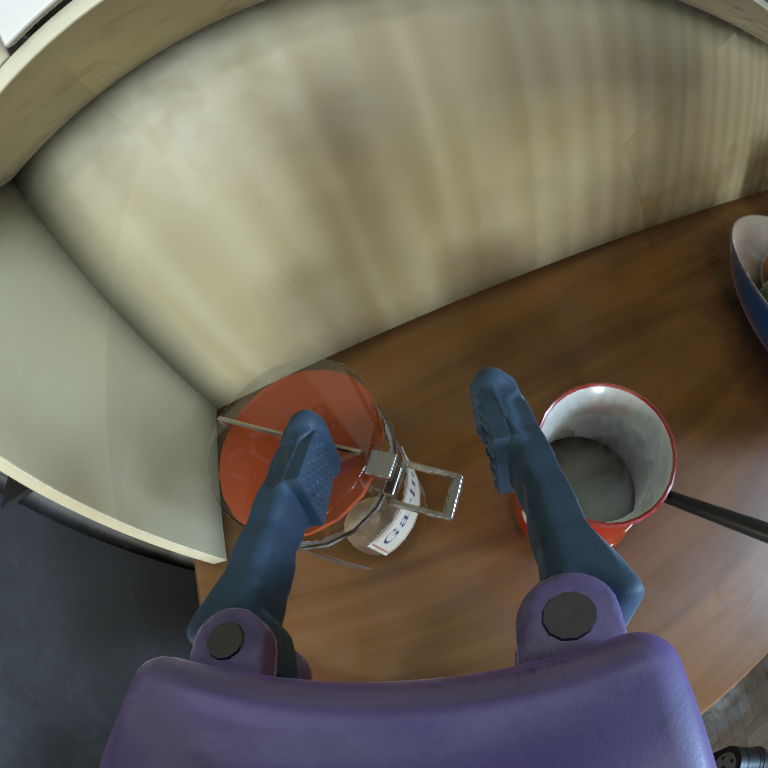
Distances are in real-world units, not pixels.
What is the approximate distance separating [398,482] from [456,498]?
0.029 metres

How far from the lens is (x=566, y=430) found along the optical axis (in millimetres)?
239

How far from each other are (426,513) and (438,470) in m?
0.022

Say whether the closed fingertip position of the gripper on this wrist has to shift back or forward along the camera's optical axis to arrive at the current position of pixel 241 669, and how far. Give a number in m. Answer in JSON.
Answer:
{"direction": "back", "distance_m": 0.088}

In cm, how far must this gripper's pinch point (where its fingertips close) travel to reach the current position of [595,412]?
14.9

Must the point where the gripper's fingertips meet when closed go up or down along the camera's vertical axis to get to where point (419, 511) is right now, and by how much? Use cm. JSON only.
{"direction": "down", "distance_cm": 4.4}

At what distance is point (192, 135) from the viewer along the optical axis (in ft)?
0.604

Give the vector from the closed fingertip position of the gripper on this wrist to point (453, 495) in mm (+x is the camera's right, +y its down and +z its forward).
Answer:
(26, 37, 26)

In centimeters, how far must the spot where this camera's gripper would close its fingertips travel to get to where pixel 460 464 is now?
16.4

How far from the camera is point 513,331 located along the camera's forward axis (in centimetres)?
34.3

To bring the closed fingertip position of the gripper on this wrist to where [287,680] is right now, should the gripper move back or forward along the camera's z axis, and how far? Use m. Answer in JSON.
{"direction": "back", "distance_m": 0.097}

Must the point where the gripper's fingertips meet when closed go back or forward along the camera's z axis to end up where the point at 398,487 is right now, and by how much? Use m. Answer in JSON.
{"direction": "forward", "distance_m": 0.031}

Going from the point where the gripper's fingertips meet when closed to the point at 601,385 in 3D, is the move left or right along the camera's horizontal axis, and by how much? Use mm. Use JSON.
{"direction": "right", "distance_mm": 126}

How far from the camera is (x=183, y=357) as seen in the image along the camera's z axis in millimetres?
325

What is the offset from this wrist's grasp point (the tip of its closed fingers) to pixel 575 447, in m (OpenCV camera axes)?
(0.148, 0.036, 0.120)

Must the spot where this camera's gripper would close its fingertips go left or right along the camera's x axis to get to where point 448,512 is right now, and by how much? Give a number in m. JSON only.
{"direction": "right", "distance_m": 0.024}

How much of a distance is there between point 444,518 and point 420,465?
0.095 ft

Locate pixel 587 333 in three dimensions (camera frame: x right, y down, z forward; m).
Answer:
(0.206, -0.051, 0.316)

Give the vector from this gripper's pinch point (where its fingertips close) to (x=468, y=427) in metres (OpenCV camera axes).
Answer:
(0.066, 0.022, 0.163)

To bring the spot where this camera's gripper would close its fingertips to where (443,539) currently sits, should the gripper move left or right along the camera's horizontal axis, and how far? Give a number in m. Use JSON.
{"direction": "right", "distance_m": 0.039}
